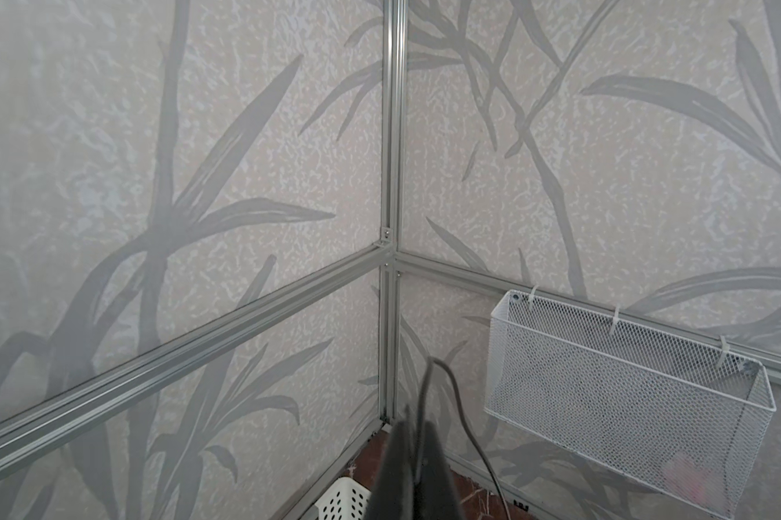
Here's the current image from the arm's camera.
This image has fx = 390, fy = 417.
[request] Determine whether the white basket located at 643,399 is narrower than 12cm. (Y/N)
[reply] N
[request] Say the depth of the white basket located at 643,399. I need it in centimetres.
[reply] 51.4
